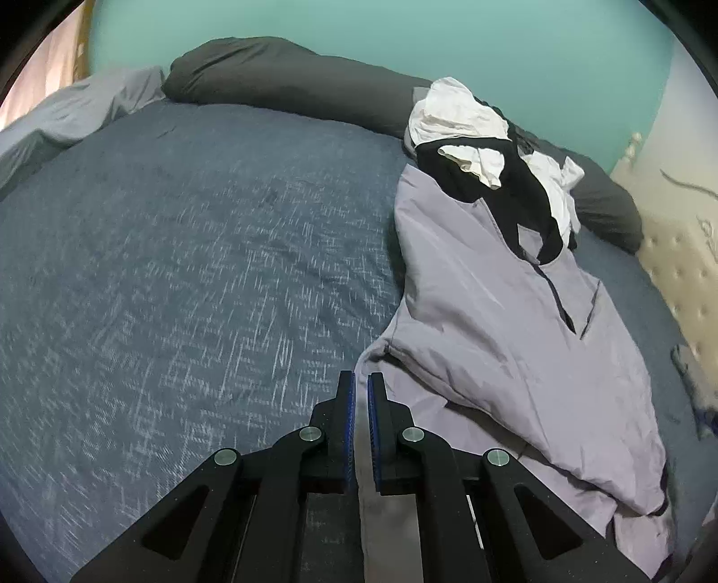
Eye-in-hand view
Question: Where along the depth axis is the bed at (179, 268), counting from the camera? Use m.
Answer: 0.187 m

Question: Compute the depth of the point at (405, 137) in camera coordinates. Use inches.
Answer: 21.0 in

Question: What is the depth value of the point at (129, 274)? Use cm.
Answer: 16.8 cm

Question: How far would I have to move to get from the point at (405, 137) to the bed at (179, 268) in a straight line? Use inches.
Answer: 21.7 in

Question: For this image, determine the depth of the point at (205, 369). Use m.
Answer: 0.144 m

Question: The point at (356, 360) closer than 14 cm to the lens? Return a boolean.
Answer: false

